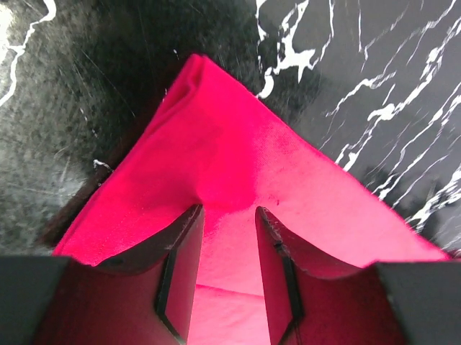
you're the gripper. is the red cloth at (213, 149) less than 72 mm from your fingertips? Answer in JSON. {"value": true}
